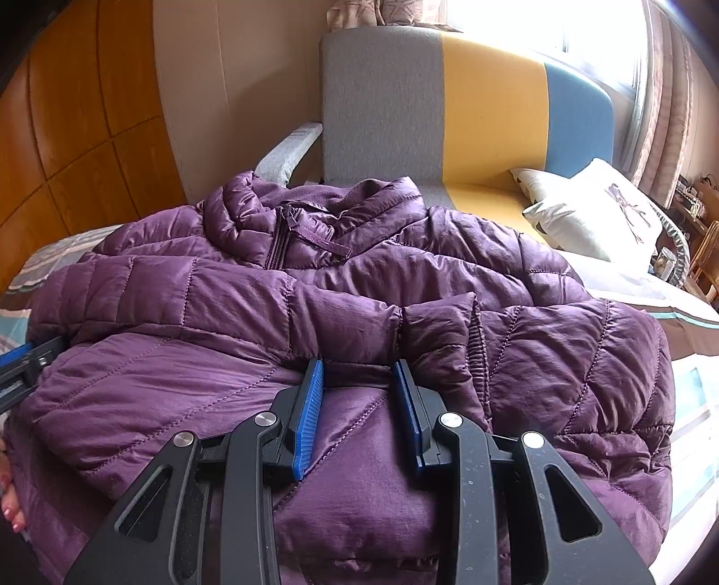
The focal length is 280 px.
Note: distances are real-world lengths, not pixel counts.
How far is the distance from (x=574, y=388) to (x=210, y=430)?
143 mm

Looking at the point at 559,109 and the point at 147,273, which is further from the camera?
the point at 559,109

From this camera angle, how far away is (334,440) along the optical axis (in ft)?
0.271

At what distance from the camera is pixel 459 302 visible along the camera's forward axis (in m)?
0.114

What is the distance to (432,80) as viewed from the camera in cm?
59.2

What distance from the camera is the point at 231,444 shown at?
5.8cm

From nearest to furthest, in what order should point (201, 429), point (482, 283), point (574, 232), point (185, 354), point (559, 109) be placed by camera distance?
point (201, 429) < point (185, 354) < point (482, 283) < point (574, 232) < point (559, 109)

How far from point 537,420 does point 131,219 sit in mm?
1427

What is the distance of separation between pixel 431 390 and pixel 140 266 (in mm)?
180

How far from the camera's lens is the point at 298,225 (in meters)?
0.161

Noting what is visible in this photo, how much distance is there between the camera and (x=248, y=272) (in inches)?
5.16

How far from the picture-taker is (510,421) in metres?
0.088

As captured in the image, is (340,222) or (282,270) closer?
(282,270)

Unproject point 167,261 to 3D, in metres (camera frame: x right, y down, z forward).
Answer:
(-0.117, -0.023, 0.139)

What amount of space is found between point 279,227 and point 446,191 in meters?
0.683

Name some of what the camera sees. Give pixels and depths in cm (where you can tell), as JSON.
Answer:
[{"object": "sleeve cuff", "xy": [450, 333], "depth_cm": 10.4}, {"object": "white pillow", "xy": [593, 212]}]

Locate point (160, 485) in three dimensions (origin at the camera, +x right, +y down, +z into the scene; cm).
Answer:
(-4.8, 4.5, 4.2)

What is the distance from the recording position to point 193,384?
0.089 metres
